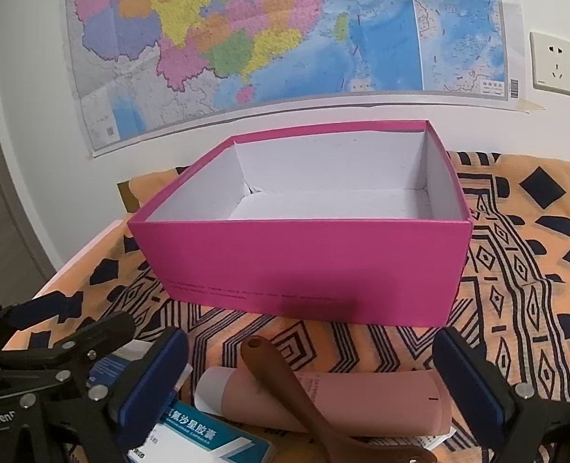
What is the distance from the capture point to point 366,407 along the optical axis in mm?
145

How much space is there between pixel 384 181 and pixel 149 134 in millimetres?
473

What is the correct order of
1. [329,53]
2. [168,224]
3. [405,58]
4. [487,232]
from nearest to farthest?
[168,224]
[487,232]
[405,58]
[329,53]

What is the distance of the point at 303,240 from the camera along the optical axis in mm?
193

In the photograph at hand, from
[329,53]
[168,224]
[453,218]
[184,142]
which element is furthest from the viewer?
[184,142]

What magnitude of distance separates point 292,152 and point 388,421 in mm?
362

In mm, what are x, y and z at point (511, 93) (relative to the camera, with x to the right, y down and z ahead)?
(312, -204, 283)

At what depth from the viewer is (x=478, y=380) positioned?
0.063 metres

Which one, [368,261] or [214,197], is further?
[214,197]

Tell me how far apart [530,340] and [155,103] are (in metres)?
0.665

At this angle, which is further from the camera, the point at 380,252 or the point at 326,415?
the point at 380,252

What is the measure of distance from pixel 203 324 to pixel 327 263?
146 mm

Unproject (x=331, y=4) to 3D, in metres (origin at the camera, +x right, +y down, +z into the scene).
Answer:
(0.056, -0.323, 0.314)

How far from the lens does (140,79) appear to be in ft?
1.575

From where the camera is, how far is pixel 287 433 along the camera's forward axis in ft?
0.528

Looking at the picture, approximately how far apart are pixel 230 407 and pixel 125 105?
2.025ft

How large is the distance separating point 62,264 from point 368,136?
4.830 feet

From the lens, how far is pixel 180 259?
0.251 metres

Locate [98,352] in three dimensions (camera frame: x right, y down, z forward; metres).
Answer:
(-0.092, 0.056, 0.111)

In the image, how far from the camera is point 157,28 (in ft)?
1.342

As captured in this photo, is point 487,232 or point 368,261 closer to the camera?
point 368,261

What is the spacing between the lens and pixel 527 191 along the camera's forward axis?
31.0 centimetres

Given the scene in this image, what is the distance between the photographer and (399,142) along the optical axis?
1.154ft
